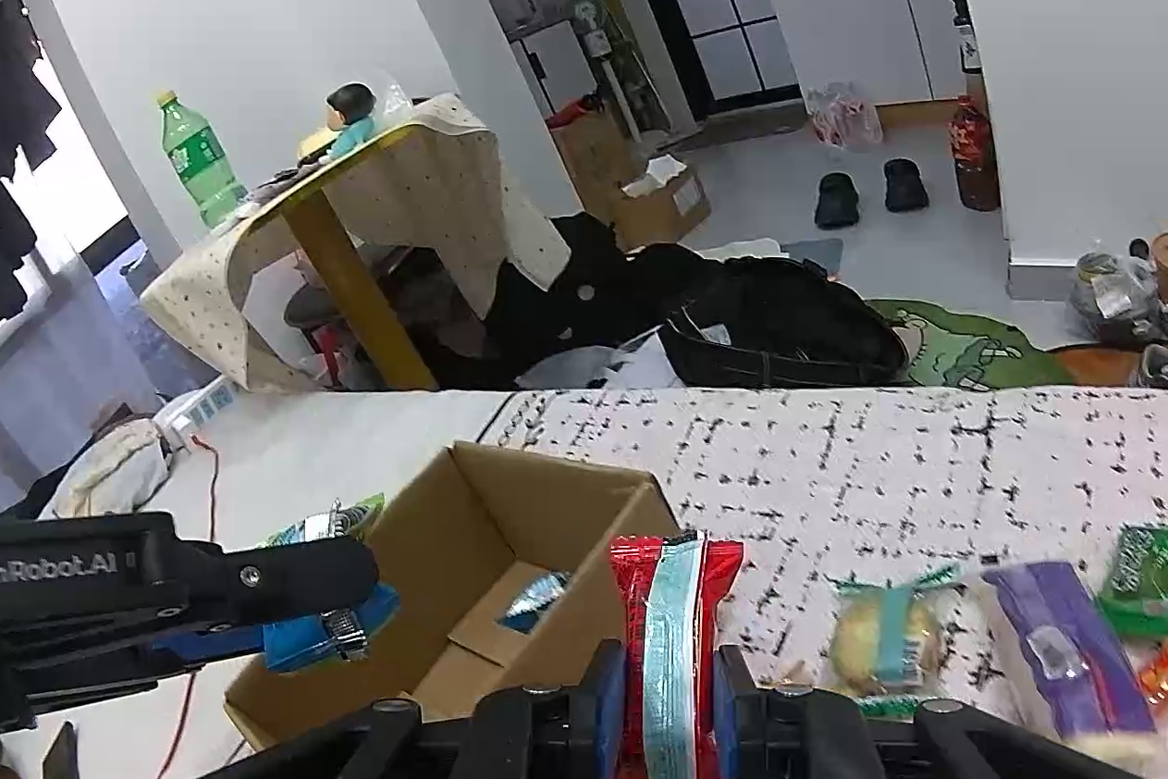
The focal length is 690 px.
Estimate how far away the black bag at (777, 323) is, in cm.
116.9
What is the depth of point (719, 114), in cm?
290.2
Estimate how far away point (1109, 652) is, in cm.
22.0
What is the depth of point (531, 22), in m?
2.337
